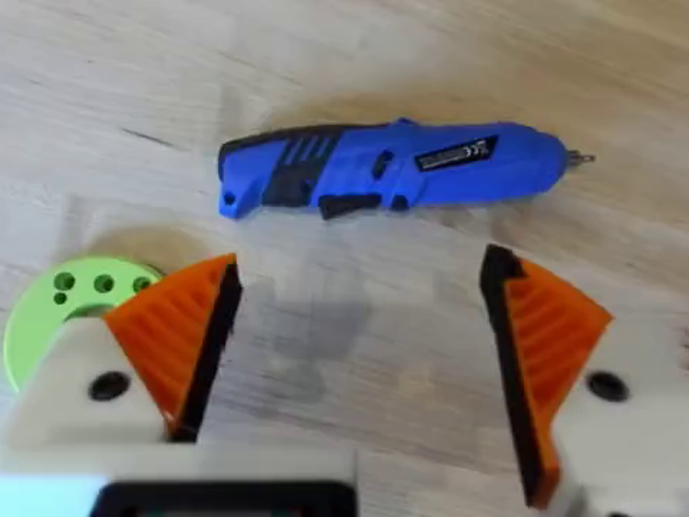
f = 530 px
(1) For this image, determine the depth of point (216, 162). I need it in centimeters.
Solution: 32.5
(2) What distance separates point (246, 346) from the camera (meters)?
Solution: 0.306
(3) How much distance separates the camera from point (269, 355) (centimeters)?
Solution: 30.7
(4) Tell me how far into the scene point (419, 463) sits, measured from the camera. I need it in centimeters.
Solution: 30.6
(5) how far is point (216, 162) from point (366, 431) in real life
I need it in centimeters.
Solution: 18.6
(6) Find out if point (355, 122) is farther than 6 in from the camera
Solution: Yep
